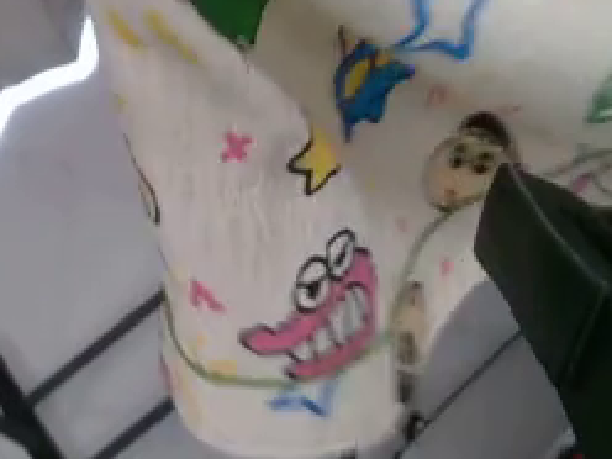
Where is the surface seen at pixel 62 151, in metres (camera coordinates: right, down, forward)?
(-0.408, -0.131, 1.314)

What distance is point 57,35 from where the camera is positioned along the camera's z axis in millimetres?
1275

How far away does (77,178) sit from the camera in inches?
50.93

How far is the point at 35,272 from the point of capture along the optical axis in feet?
4.02

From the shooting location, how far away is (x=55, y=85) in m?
1.34

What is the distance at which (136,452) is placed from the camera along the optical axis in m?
1.10

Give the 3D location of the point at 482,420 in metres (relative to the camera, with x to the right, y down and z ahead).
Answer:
(0.168, 0.192, 0.874)

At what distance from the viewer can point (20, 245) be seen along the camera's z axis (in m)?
1.25

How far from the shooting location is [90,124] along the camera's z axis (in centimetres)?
133.6

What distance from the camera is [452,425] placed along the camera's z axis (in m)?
0.88

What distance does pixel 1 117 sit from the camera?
130.6cm
